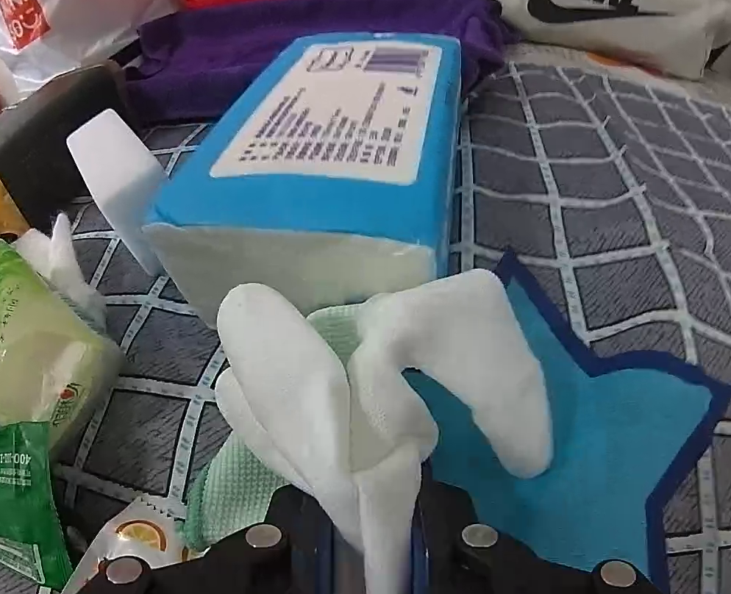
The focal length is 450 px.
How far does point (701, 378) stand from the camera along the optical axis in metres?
0.124

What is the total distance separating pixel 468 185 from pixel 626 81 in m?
0.237

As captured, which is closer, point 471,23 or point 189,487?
point 189,487

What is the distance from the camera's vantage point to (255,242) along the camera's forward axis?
12.1cm

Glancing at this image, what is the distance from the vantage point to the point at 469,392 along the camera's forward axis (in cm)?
10.9

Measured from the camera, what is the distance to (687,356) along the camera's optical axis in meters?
0.128

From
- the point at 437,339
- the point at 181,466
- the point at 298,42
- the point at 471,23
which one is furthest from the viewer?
the point at 471,23

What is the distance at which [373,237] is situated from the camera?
0.369 feet

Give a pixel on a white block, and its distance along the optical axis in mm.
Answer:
[116, 165], 157 mm

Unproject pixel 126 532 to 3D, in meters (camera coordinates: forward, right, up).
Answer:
(0.110, -0.073, -0.070)

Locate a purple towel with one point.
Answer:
(289, 32)

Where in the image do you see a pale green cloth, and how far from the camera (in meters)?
(230, 495), 0.112 meters

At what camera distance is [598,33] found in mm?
328

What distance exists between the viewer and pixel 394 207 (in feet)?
0.383

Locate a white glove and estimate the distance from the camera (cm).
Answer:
[362, 392], 9.7 cm

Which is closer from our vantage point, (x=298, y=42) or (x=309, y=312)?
(x=309, y=312)

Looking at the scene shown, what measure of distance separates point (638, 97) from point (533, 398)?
30.6 centimetres

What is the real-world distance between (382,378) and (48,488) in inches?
4.28

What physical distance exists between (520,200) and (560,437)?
117 mm

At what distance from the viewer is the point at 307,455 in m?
0.089

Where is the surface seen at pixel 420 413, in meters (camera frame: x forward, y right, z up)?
(0.098, 0.012, -0.026)

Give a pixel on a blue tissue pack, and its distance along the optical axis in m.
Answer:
[318, 165], 0.128 m
